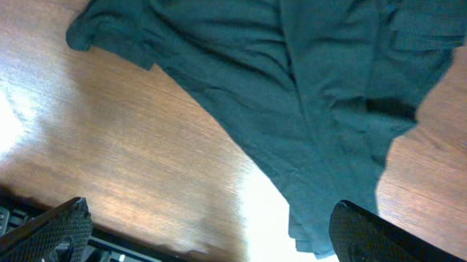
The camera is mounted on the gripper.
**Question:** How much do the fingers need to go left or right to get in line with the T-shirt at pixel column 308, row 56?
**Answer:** Right 13.9cm

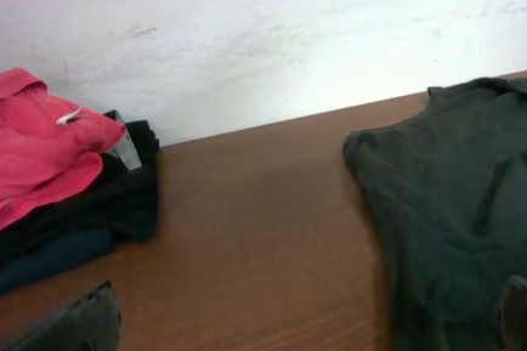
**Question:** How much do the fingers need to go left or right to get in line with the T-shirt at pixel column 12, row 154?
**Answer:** Left 28.4cm

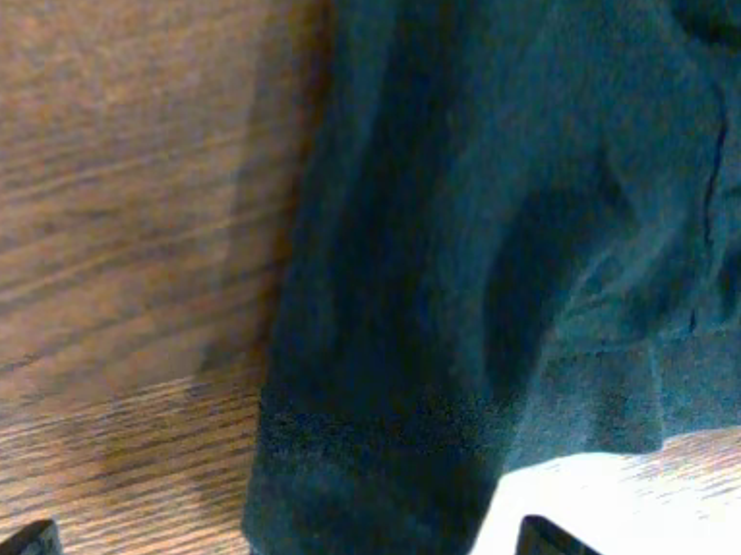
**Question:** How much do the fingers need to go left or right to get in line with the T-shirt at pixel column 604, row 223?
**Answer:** Right 6.4cm

